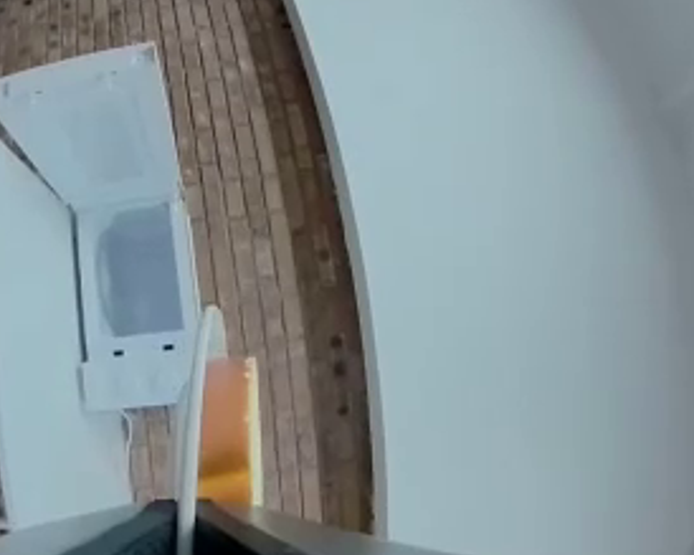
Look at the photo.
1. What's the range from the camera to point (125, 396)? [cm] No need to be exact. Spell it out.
sixty centimetres
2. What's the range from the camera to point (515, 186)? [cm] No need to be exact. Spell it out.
one hundred twenty-two centimetres
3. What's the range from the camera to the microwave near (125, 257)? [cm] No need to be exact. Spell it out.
sixty-nine centimetres
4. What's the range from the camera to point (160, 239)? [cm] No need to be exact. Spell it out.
seventy-two centimetres
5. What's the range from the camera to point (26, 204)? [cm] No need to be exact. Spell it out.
forty-five centimetres
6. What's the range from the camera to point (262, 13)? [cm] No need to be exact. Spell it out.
one hundred twenty-five centimetres
